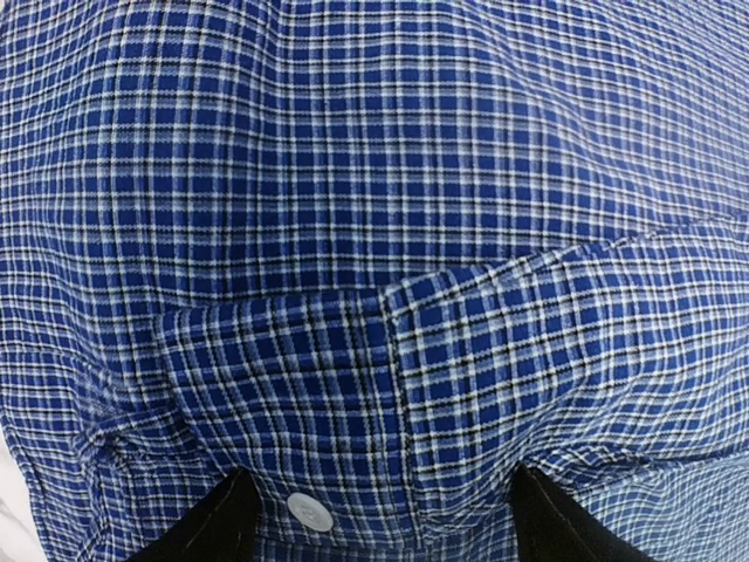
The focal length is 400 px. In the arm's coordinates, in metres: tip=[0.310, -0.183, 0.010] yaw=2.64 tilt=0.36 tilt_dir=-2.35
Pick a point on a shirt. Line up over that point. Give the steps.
Shirt: pixel (370, 254)
Going straight down, the gripper lands at: (385, 494)
Error right in the image ≈ -0.001 m
Error up in the image ≈ 0.061 m
Image right, in the arm's axes = (cos(yaw), sin(yaw)) = (cos(2.64), sin(2.64)) = (-0.877, 0.481)
Image up, in the arm's axes = (-sin(yaw), cos(yaw)) = (-0.481, -0.877)
Move = error right × image right + error up × image up = -0.001 × (-0.877, 0.481) + 0.061 × (-0.481, -0.877) = (-0.028, -0.054) m
Goal = tip + move = (0.310, -0.183) + (-0.028, -0.054) = (0.282, -0.237) m
Distance to move = √((-0.028)² + (-0.054)²) = 0.061 m
Lined up to begin with (within 0.02 m)? 0.061 ≥ 0.02, so no
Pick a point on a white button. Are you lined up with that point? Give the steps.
White button: pixel (308, 509)
Going straight down, the gripper lands at: (385, 494)
Error right in the image ≈ -0.020 m
Error up in the image ≈ -0.003 m
Image right, in the arm's axes = (cos(yaw), sin(yaw)) = (cos(2.64), sin(2.64)) = (-0.877, 0.481)
Image up, in the arm's axes = (-sin(yaw), cos(yaw)) = (-0.481, -0.877)
Move = error right × image right + error up × image up = -0.020 × (-0.877, 0.481) + (-0.003) × (-0.481, -0.877) = (0.019, -0.007) m
Goal = tip + move = (0.310, -0.183) + (0.019, -0.007) = (0.329, -0.190) m
Distance to move = √(0.019² + (-0.007)²) = 0.02025 m
Lined up (within 0.02 m)? 0.02025 ≥ 0.02, so no
